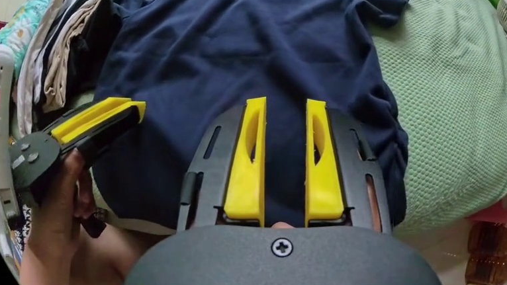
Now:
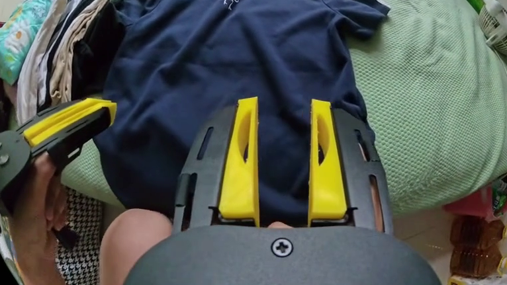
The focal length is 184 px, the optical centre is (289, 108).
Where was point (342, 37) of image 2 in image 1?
[364, 22]
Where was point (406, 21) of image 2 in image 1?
[428, 10]
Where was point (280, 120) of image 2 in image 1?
[294, 116]
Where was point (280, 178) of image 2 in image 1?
[293, 192]
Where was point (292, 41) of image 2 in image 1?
[305, 28]
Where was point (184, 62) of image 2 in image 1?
[183, 54]
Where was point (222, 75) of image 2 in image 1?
[224, 67]
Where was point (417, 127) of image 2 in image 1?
[451, 127]
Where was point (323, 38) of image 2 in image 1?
[340, 24]
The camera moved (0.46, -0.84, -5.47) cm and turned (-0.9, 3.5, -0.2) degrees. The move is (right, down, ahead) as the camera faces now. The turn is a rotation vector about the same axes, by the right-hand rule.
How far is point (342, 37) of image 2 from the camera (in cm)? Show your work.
Match in image 1: (364, 22)
Lens distortion: too large to triangulate
Estimated depth ≈ 32.9 cm
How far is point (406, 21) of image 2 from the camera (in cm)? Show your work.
Match in image 1: (428, 10)
Lens distortion: too large to triangulate
Estimated depth ≈ 40.5 cm
